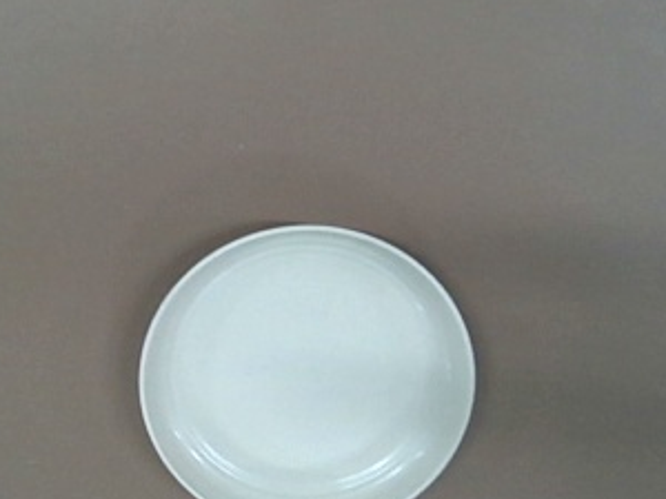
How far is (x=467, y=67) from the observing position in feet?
1.61

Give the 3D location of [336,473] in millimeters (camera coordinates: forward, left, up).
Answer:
(545, -1, -142)

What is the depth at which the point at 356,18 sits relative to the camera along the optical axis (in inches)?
18.96

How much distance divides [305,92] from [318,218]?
0.242 feet

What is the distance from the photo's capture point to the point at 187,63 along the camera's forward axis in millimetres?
481

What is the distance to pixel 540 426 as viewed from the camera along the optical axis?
0.55 m

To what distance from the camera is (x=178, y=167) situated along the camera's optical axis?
19.52 inches

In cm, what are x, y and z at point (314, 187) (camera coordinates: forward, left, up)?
(50.4, 1.2, 3.6)

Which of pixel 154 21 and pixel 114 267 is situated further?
pixel 114 267

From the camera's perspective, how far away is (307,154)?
0.50 meters

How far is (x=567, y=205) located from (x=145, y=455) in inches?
11.88

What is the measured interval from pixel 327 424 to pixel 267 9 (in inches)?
9.91

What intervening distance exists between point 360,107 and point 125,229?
155 millimetres

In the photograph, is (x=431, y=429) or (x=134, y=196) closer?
(x=134, y=196)

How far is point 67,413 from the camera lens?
20.85 inches

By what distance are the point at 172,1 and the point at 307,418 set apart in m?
0.26

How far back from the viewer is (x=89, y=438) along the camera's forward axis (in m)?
0.54

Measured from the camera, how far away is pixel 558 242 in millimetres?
521

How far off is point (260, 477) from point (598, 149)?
28.4cm

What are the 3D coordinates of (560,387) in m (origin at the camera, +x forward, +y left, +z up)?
(0.544, -0.139, -0.085)
